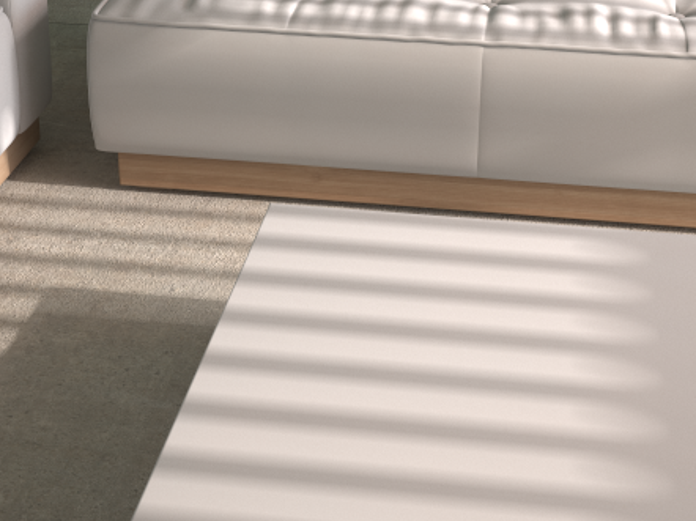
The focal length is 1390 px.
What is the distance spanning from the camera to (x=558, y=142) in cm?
268

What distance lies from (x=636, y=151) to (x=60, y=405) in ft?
3.83

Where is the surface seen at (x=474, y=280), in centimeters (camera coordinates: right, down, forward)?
(19, 3, 213)

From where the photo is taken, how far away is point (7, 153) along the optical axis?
2929mm

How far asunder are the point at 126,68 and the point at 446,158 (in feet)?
2.16

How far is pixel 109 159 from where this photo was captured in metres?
3.06

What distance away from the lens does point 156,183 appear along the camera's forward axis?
9.54 feet

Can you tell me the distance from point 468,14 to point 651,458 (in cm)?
121

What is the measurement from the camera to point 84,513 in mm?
2058

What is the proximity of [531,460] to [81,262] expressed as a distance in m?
1.20

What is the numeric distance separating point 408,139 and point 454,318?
29.9 inches

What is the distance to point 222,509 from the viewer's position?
1.68 m

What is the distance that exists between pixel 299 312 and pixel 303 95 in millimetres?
772

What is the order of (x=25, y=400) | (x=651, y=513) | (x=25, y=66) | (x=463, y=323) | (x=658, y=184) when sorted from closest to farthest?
(x=651, y=513), (x=463, y=323), (x=25, y=400), (x=658, y=184), (x=25, y=66)

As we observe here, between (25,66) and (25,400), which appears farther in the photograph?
(25,66)

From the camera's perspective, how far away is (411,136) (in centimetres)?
272

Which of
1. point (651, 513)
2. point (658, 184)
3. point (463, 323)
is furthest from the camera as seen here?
point (658, 184)

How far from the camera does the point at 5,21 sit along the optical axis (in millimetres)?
2761

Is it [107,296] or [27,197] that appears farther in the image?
[27,197]

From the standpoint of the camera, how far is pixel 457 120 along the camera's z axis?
269 cm

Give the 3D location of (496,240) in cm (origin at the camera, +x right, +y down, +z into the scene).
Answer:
(24, -3, 224)

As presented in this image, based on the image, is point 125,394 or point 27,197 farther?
point 27,197

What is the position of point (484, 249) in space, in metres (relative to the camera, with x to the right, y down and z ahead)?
(0.21, -0.02, 2.22)
